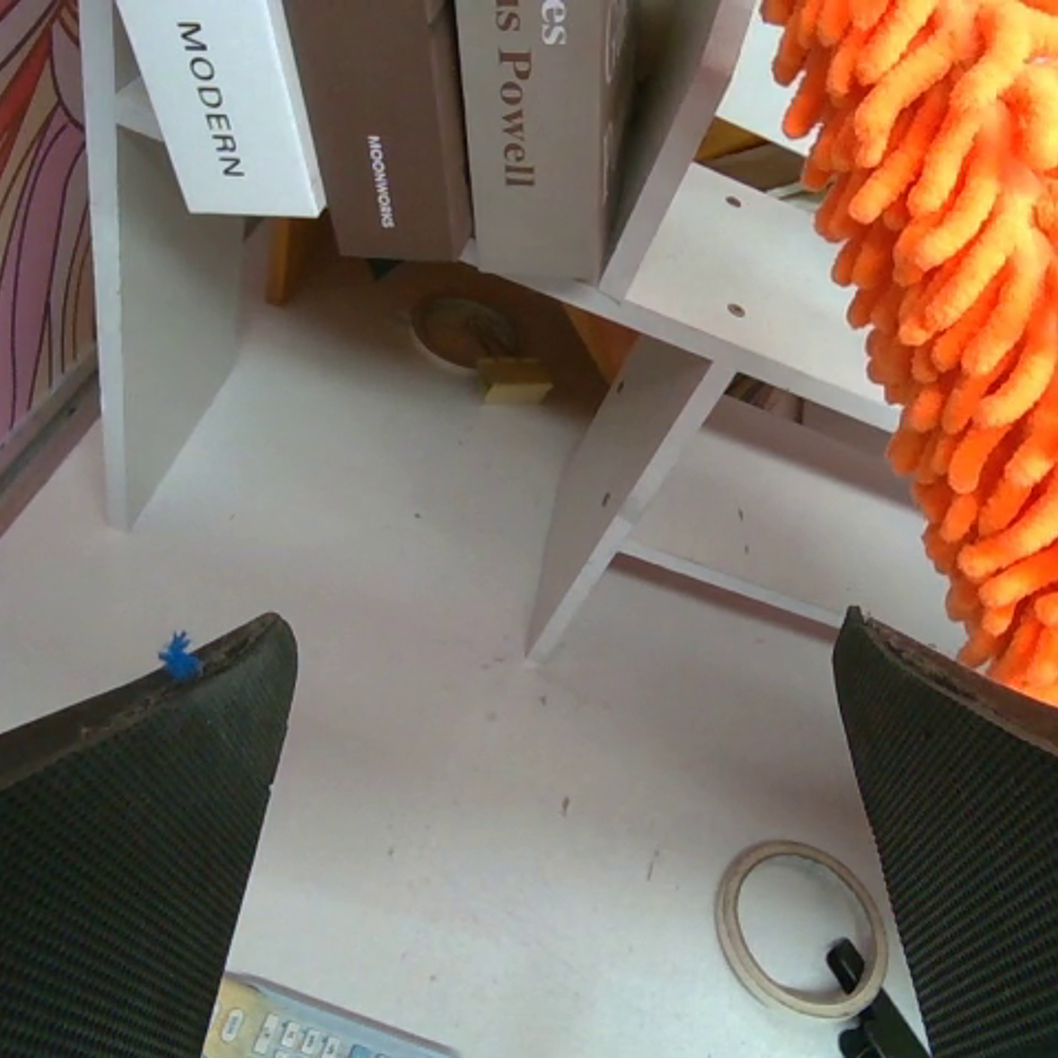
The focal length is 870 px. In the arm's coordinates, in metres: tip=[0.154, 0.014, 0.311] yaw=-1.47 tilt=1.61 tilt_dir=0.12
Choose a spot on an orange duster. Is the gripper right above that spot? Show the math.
Orange duster: at (977, 155)
Where the gripper would land: (320, 1019)
Error right in the picture ≈ 0.062 m
Error up in the picture ≈ 0.084 m
Picture right, in the arm's axes = (cos(yaw), sin(yaw)) = (cos(-1.47), sin(-1.47)) = (0.101, -0.995)
Picture up, in the arm's axes = (-sin(yaw), cos(yaw)) = (0.995, 0.101)
Move = error right × picture right + error up × picture up = 0.062 × (0.101, -0.995) + 0.084 × (0.995, 0.101) = (0.090, -0.053) m
Goal = tip + move = (0.154, 0.014) + (0.090, -0.053) = (0.244, -0.039) m
Length of the move = √(0.090² + (-0.053)²) = 0.104 m
Lined up (within 0.02 m)? 0.104 ≥ 0.02, so no
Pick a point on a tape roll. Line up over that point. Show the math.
Tape roll: at (765, 990)
Where the gripper would land: (320, 1019)
Error right in the picture ≈ 0.212 m
Error up in the picture ≈ 0.030 m
Picture right, in the arm's axes = (cos(yaw), sin(yaw)) = (cos(-1.47), sin(-1.47)) = (0.101, -0.995)
Picture up, in the arm's axes = (-sin(yaw), cos(yaw)) = (0.995, 0.101)
Move = error right × picture right + error up × picture up = 0.212 × (0.101, -0.995) + 0.030 × (0.995, 0.101) = (0.051, -0.208) m
Goal = tip + move = (0.154, 0.014) + (0.051, -0.208) = (0.205, -0.194) m
Length of the move = √(0.051² + (-0.208)²) = 0.214 m
Lined up already (within 0.02 m)? 0.214 ≥ 0.02, so no
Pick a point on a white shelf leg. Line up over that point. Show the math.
White shelf leg: at (668, 386)
Where the gripper would land: (320, 1019)
Error right in the picture ≈ 0.089 m
Error up in the picture ≈ 0.231 m
Picture right, in the arm's axes = (cos(yaw), sin(yaw)) = (cos(-1.47), sin(-1.47)) = (0.101, -0.995)
Picture up, in the arm's axes = (-sin(yaw), cos(yaw)) = (0.995, 0.101)
Move = error right × picture right + error up × picture up = 0.089 × (0.101, -0.995) + 0.231 × (0.995, 0.101) = (0.239, -0.065) m
Goal = tip + move = (0.154, 0.014) + (0.239, -0.065) = (0.393, -0.051) m
Length of the move = √(0.239² + (-0.065)²) = 0.248 m
Lined up already (within 0.02 m)? 0.248 ≥ 0.02, so no
